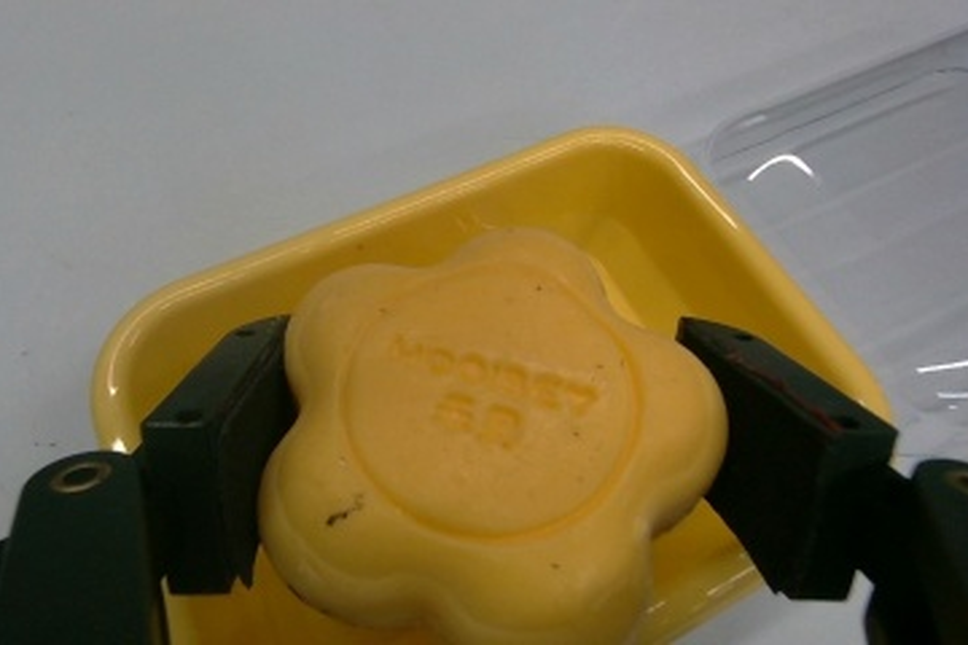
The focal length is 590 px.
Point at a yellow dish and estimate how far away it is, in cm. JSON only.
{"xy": [603, 186], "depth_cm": 13.5}
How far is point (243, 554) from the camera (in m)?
0.07
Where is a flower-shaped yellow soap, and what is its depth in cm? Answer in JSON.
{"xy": [501, 447], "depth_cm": 6.0}
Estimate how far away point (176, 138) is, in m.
0.17
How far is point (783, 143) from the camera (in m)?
0.18
